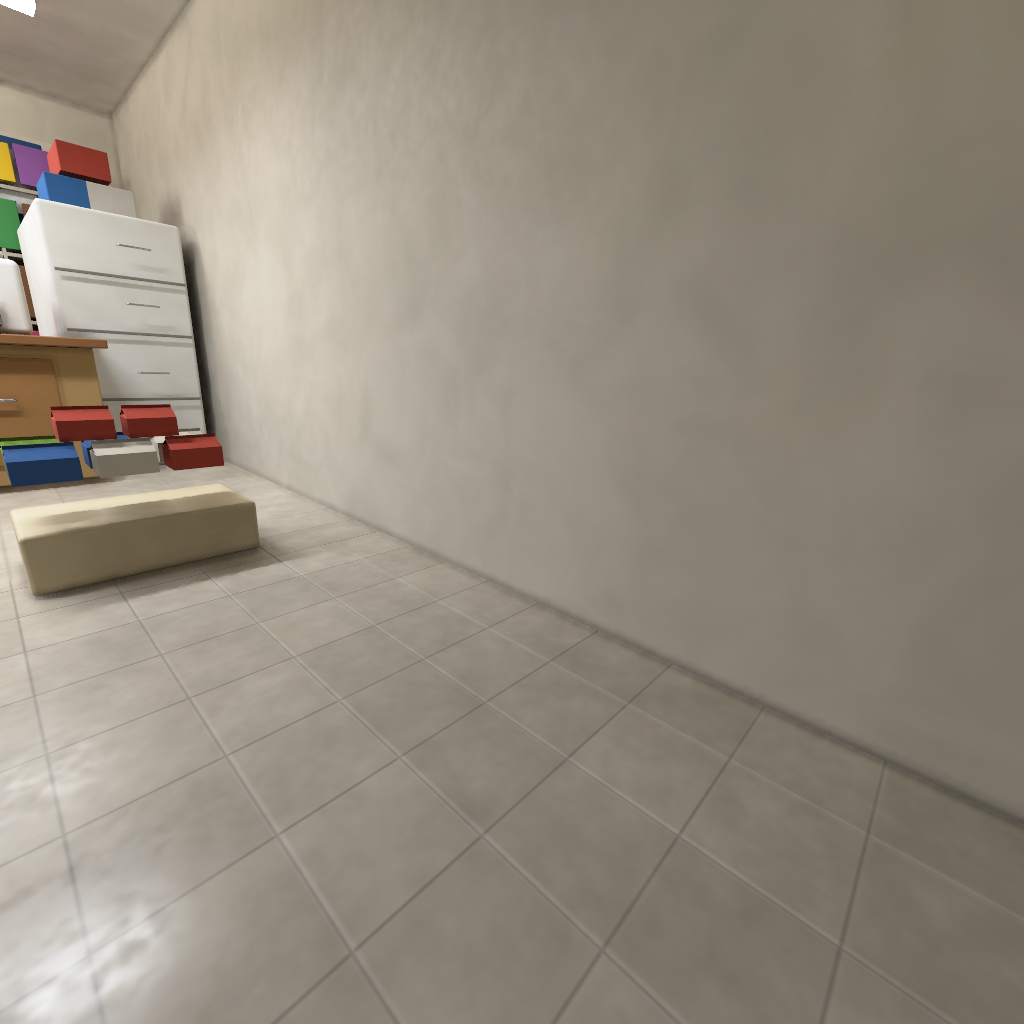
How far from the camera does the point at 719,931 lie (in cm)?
87.3

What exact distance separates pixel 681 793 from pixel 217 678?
1353mm

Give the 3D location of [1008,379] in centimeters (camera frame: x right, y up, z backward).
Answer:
(102.9, 27.5, -100.6)

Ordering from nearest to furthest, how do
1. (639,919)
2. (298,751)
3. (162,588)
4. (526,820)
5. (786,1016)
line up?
(786,1016), (639,919), (526,820), (298,751), (162,588)

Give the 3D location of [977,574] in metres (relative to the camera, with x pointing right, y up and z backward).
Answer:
(1.048, -0.141, -1.094)

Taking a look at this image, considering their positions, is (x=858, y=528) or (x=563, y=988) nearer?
(x=563, y=988)

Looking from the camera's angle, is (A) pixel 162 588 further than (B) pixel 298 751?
Yes

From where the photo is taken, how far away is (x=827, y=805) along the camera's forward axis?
1.142m

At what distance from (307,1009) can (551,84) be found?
7.722 feet

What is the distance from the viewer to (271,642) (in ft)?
5.520

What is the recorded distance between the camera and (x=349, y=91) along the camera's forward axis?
229.0cm

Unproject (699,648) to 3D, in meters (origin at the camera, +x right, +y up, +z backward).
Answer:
(0.613, -0.446, -1.588)

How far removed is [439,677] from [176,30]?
494.1cm

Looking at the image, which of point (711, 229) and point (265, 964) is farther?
point (711, 229)

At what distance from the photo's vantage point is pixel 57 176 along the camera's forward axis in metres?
3.571

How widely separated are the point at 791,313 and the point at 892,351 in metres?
0.246

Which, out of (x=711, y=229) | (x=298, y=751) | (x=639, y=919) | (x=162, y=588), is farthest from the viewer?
(x=162, y=588)

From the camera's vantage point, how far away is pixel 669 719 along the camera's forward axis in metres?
1.401

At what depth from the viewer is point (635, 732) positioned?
1344mm

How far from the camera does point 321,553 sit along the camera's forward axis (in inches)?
97.04

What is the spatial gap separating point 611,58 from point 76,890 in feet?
7.786

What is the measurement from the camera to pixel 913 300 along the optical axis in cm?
108.4

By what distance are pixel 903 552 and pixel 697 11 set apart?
1481mm
